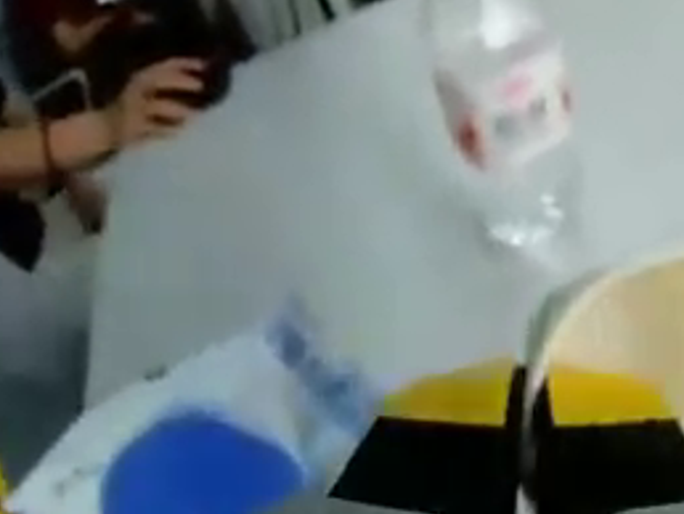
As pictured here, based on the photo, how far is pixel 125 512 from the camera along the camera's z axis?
0.25 m

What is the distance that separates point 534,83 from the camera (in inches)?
7.96

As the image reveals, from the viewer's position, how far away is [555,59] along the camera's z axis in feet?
0.66

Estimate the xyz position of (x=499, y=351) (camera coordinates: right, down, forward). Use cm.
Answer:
(6.9, 4.4, 24.9)

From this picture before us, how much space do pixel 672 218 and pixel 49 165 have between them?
58.1 cm

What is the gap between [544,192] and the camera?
24.9cm

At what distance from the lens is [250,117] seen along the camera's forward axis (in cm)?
48.9

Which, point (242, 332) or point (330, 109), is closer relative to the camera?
point (242, 332)

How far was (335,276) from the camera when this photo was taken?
0.32 m

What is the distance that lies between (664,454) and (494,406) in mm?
31

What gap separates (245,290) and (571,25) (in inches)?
12.81

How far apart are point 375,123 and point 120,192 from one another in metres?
0.25

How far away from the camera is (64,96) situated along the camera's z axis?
1.64 m

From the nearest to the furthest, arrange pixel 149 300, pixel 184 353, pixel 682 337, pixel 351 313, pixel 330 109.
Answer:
pixel 682 337 < pixel 351 313 < pixel 184 353 < pixel 149 300 < pixel 330 109

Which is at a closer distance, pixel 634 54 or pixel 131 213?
pixel 634 54

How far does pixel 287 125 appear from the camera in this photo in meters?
0.45

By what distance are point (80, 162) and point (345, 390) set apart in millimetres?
449

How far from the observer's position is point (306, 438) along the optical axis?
0.25 m

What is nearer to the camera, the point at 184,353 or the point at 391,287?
the point at 391,287

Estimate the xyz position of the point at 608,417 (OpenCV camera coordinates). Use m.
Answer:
(0.040, 0.027, 0.081)

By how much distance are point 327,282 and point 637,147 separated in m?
0.20

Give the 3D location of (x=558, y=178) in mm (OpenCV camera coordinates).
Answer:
(100, -35, 245)

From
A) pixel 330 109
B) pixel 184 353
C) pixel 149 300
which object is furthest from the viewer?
pixel 330 109
